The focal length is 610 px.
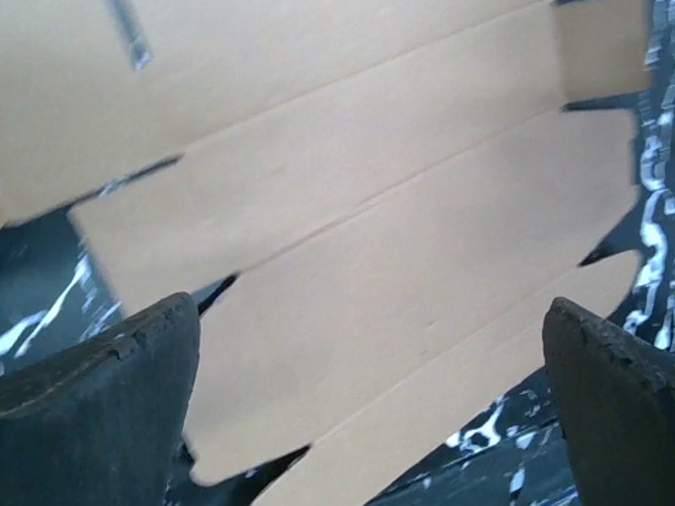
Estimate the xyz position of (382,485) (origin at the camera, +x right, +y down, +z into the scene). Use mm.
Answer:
(23, 115, 306)

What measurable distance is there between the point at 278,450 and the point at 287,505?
3.2 cm

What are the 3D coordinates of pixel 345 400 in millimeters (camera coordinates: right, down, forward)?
(4, 66, 277)

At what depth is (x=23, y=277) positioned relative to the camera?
199 mm

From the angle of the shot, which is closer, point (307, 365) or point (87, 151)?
point (87, 151)

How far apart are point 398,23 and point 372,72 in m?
0.022

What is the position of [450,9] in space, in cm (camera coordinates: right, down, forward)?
(4.6, -9.8, 24.0)

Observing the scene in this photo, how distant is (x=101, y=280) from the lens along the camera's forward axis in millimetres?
211

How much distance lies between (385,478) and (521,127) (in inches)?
7.19

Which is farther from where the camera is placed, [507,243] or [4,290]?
[507,243]

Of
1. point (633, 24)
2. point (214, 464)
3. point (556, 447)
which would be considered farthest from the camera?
point (556, 447)

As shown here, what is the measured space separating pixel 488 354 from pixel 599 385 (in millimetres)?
211

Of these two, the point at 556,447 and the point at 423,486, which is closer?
the point at 423,486

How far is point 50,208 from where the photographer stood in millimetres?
195

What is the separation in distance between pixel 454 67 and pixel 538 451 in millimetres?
243

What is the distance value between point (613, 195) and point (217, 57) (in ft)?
0.750

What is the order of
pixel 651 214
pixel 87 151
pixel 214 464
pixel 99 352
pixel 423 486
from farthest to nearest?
pixel 651 214, pixel 423 486, pixel 214 464, pixel 87 151, pixel 99 352

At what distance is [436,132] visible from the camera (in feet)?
0.839

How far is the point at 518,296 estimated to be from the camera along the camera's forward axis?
313 mm

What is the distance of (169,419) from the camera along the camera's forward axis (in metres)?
0.133

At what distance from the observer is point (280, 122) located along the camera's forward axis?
8.74 inches

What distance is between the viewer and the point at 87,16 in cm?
18.3

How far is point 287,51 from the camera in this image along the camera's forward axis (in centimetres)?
21.5
